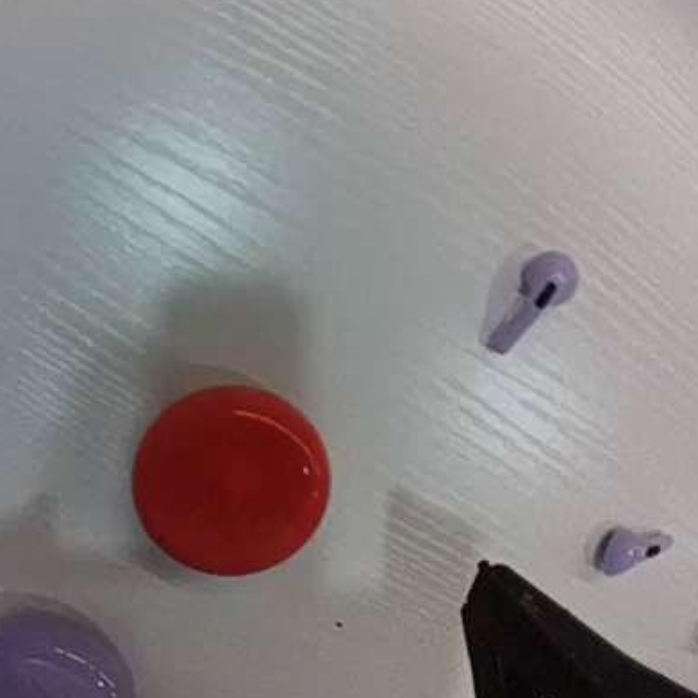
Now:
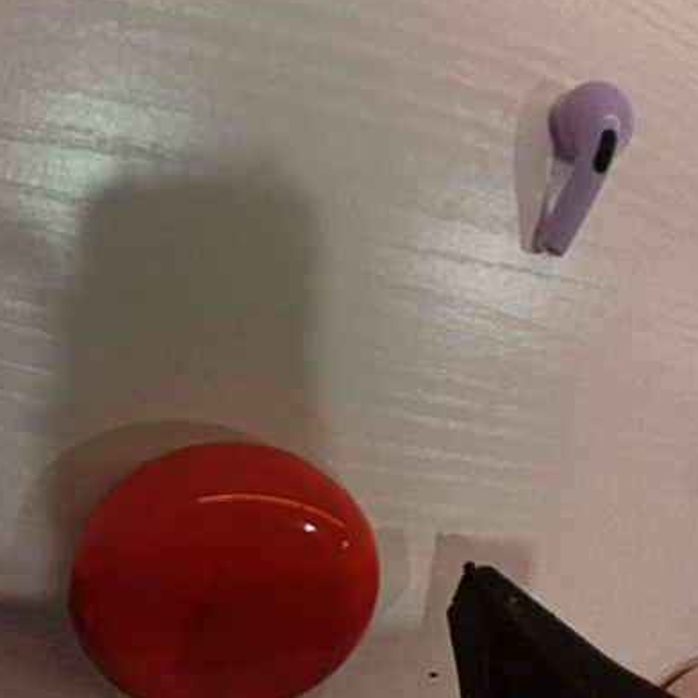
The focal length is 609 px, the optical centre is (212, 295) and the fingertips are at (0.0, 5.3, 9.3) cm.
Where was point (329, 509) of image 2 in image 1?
[304, 440]
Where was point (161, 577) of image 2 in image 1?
[196, 450]
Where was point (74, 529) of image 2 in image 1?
[146, 423]
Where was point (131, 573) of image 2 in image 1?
[180, 443]
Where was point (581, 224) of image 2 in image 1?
[519, 337]
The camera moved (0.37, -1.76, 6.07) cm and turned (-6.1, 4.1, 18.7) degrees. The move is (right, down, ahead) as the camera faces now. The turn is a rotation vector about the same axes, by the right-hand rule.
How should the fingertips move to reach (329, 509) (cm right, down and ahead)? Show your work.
In image 1: (304, 440)
Lens distortion: small
Without the rotation = (304, 440) rotated by (6.1, -4.1, -18.7) degrees = (289, 344)
Parallax in y = 344 - 509 = -165 px
Pixels from centre = 344 - 295 = 49 px
Depth = (focal length × move down - pixels from centre × move ahead) / parallax = (609 × (-1.76) - 49 × 6.07) / (-165) = (-1071.84 - 297.43) / (-165) = -1369.27 / (-165) = 8.3 cm
Right of the camera ≈ 1.7 cm
Down from the camera ≈ 3.1 cm
Offset = (right, down, depth) - fingertips = (1.7, 3.1, 8.3) - (0.0, 5.3, 9.3) = (1.7, -2.2, -1.0) cm
Would the fingertips close on that exact spot? no
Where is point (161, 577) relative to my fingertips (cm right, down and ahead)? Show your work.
In image 1: (196, 450)
Lens distortion: too large to triangulate
Depth ≈ 8.0 cm
Right of the camera ≈ -0.7 cm
Down from the camera ≈ 4.0 cm
Offset = (right, down, depth) - fingertips = (-0.7, 4.0, 8.0) - (0.0, 5.3, 9.3) = (-0.7, -1.3, -1.3) cm
Would the fingertips close on that exact spot? maybe
